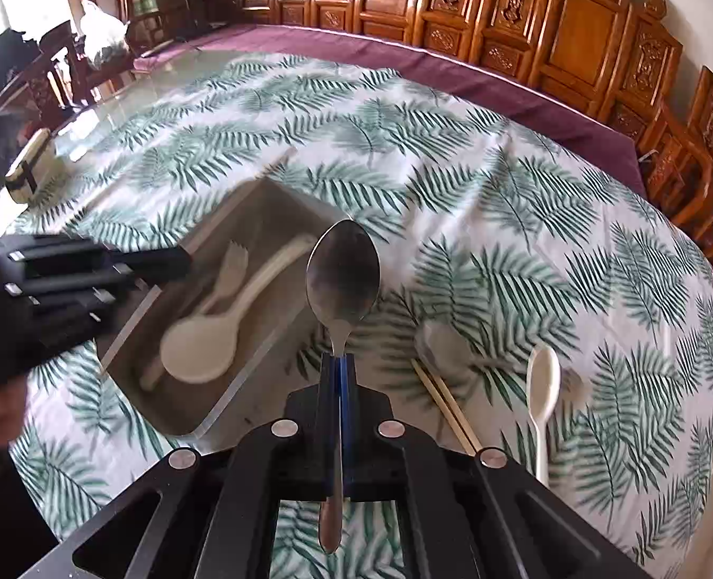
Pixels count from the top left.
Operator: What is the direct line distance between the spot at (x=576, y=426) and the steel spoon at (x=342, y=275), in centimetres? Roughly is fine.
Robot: 25 cm
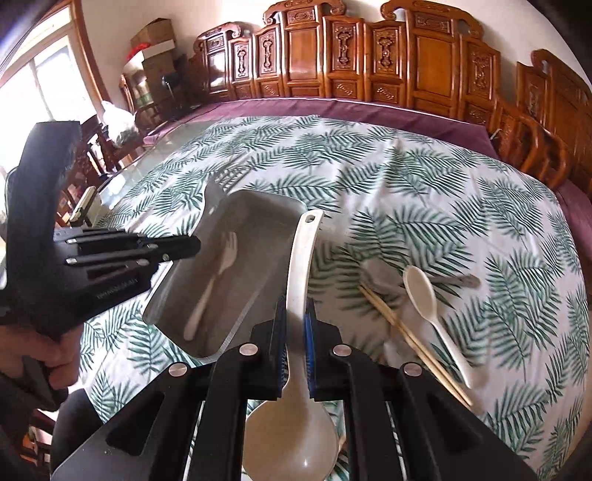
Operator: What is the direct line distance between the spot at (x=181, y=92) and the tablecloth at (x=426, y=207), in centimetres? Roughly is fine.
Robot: 188 cm
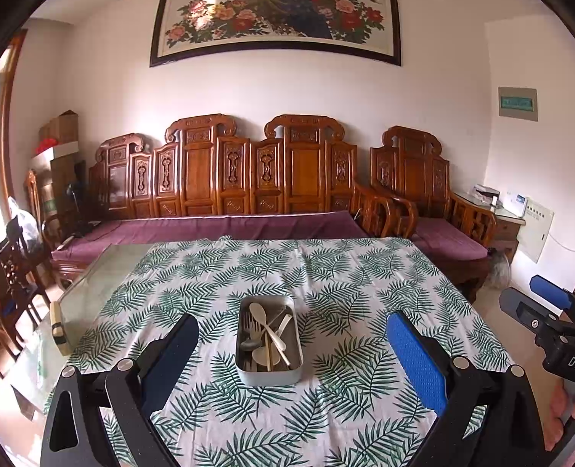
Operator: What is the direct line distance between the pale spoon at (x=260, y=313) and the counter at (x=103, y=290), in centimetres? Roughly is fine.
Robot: 55 cm
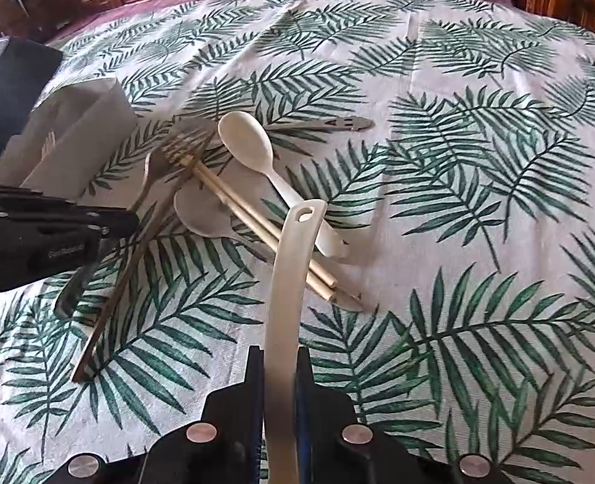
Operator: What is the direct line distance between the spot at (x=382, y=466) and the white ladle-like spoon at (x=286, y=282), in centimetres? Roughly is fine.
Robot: 7 cm
